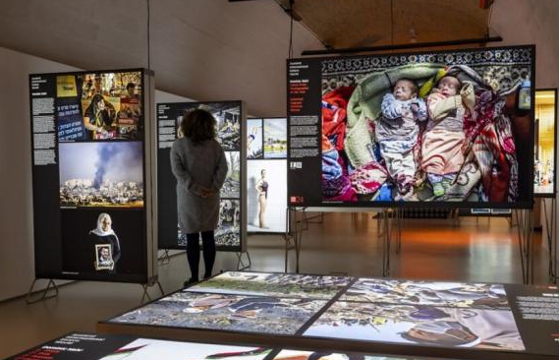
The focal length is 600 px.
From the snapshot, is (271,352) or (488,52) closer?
(271,352)

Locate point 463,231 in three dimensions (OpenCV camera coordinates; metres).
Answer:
(3.96, 1.11, 12.92)

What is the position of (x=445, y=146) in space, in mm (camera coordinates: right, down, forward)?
(1379, -282, 4959)

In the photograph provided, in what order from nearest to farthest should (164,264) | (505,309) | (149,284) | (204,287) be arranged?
(505,309), (204,287), (149,284), (164,264)

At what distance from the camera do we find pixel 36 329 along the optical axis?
16.3 ft

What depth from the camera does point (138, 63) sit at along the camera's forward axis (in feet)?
28.3

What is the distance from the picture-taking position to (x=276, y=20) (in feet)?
41.6

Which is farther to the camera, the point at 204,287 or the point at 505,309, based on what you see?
the point at 204,287

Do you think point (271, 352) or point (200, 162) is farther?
point (200, 162)

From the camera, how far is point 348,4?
584 inches

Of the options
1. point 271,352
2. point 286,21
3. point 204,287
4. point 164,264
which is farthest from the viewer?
point 286,21

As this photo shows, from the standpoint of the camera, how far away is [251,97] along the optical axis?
13.6 metres

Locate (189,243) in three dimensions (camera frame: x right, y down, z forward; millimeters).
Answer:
(-925, 648, 6162)

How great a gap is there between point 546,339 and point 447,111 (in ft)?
10.5

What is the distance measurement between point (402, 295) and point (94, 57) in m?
6.24

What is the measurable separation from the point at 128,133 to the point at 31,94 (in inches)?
44.1

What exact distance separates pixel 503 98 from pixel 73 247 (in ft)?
13.9

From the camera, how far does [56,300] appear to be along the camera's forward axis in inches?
242

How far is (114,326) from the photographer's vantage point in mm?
2184

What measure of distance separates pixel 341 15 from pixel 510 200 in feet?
37.2

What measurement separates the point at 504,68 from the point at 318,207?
1.99 meters

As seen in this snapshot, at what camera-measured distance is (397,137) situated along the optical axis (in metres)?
5.03

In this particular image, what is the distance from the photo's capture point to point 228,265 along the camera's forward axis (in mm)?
8396
